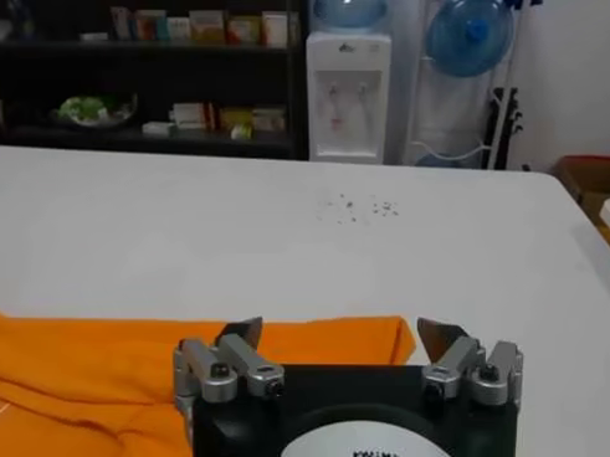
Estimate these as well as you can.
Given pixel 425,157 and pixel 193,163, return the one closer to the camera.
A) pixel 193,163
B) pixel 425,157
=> A) pixel 193,163
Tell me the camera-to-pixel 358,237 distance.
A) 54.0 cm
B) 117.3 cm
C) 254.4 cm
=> A) 54.0 cm
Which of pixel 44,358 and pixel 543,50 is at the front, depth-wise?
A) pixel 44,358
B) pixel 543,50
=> A) pixel 44,358
